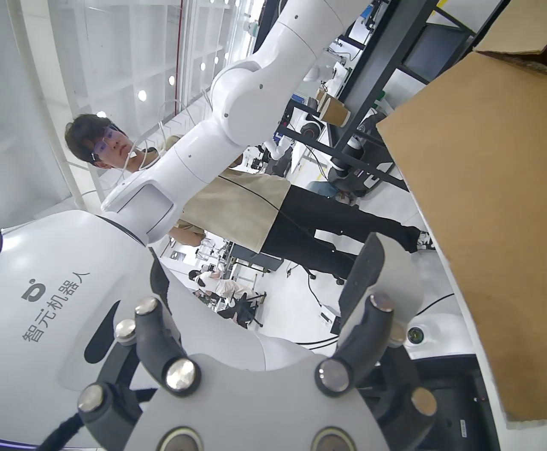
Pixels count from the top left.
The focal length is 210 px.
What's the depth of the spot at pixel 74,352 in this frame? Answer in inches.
7.4
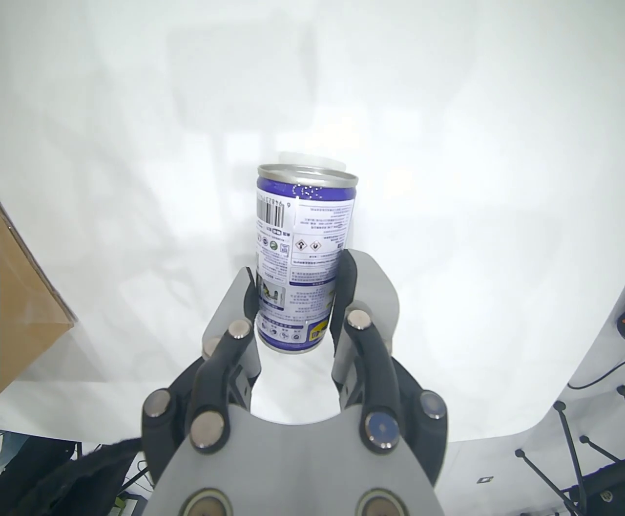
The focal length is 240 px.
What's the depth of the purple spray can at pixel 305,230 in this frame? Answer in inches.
3.6
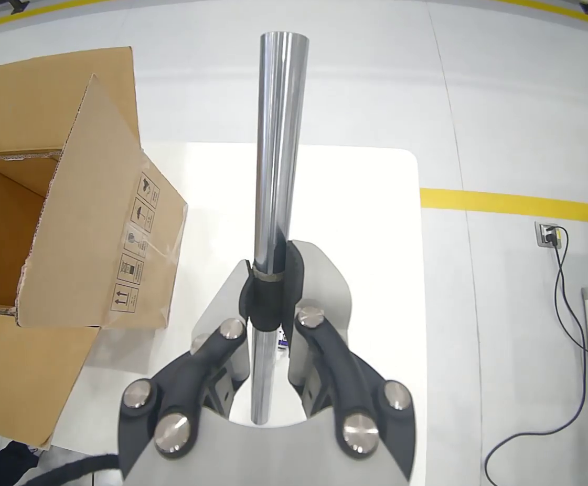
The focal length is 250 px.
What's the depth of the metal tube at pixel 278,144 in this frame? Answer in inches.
3.5
